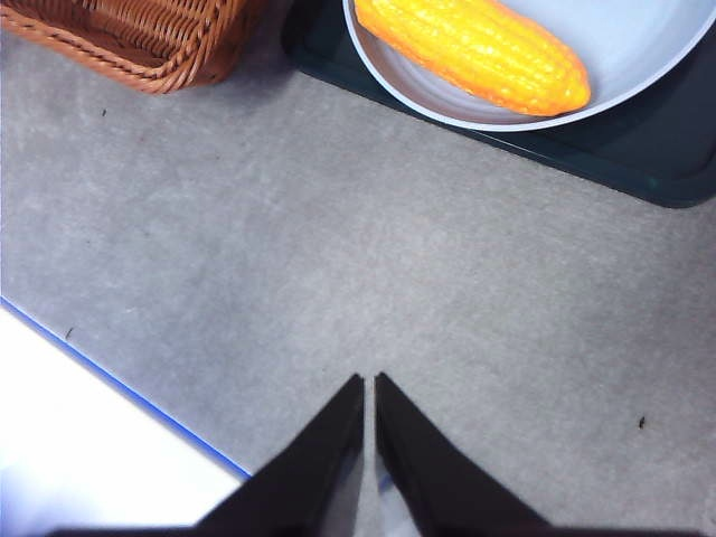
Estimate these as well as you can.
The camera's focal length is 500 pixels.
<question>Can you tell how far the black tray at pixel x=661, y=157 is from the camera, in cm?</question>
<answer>25.8 centimeters.</answer>
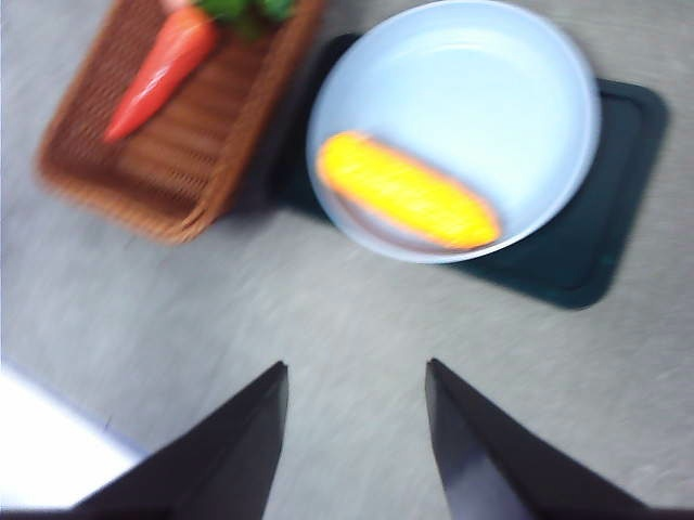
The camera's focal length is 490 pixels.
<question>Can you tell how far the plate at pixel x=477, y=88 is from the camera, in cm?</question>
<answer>37.5 centimeters.</answer>
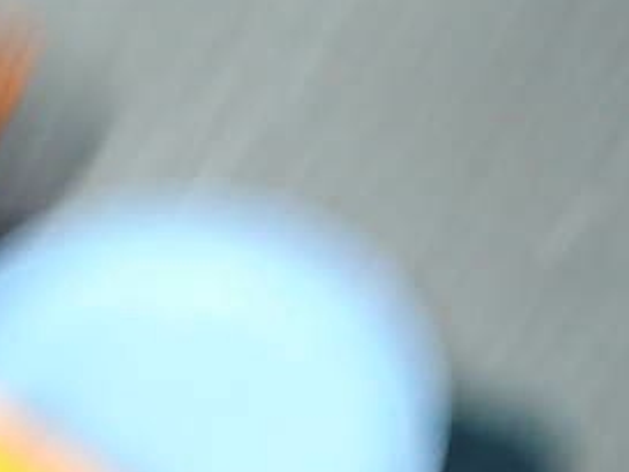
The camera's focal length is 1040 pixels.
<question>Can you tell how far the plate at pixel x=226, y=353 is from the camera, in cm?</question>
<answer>41.3 centimeters.</answer>
